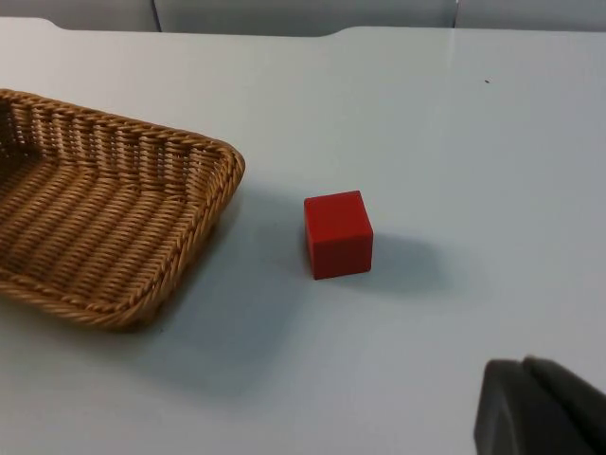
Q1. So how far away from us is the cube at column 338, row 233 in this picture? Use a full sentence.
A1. The cube at column 338, row 233 sits 46.0 cm from the camera.

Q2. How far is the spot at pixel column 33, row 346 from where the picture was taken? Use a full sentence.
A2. The camera sees the spot at pixel column 33, row 346 at a depth of 46.0 cm.

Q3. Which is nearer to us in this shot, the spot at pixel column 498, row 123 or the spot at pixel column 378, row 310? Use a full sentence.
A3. The spot at pixel column 498, row 123 and the spot at pixel column 378, row 310 differ in depth, and the closer of them is the spot at pixel column 378, row 310.

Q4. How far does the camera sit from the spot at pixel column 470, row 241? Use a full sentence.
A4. The spot at pixel column 470, row 241 lies at roughly 51.6 cm from the camera.

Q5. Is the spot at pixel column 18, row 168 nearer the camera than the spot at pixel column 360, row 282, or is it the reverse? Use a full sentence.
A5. The nearer to the camera, of the spot at pixel column 18, row 168 and the spot at pixel column 360, row 282, is the spot at pixel column 360, row 282.

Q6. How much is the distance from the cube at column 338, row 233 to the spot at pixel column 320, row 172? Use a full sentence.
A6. The vector from the cube at column 338, row 233 to the spot at pixel column 320, row 172 has a length of 14.0 cm.

